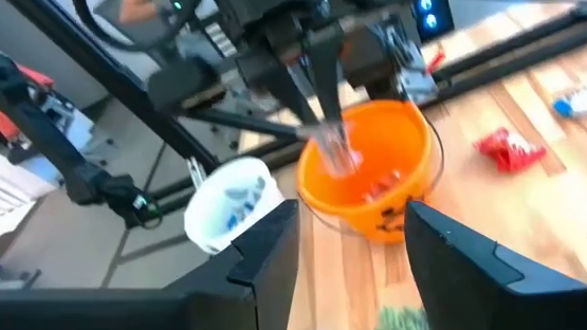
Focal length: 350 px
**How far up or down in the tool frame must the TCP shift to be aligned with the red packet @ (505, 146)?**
Down 3.3 inches

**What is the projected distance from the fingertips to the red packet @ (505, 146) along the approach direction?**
Around 12.8 inches

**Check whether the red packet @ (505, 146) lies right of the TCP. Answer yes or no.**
Yes

